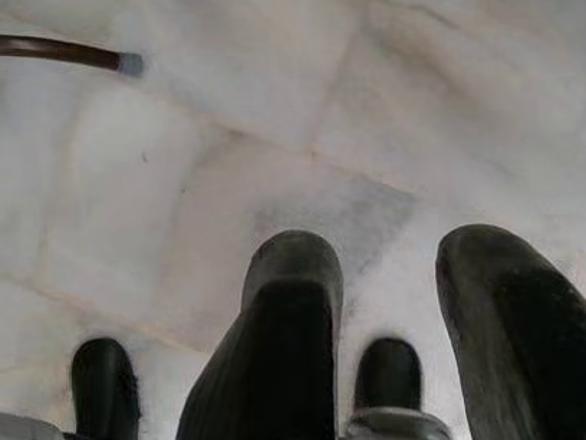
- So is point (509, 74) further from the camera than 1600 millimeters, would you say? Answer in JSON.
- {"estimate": false}
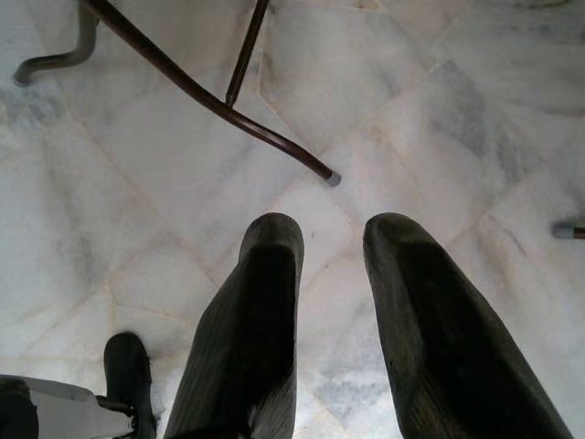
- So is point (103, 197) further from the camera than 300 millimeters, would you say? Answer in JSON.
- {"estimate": true}
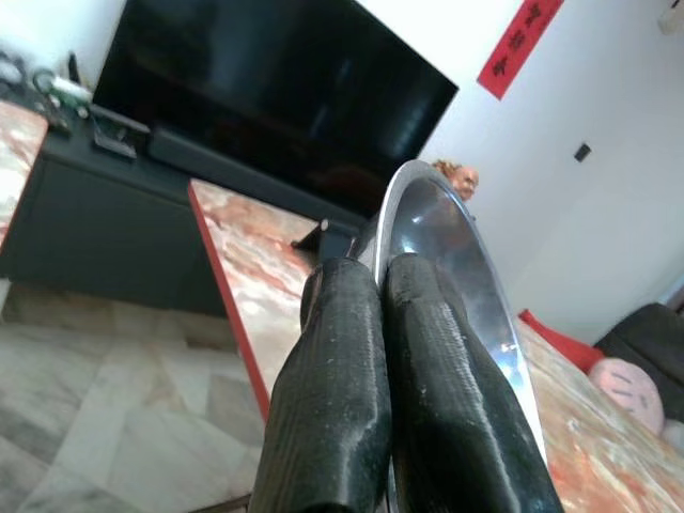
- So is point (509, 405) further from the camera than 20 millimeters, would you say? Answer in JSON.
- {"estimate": true}
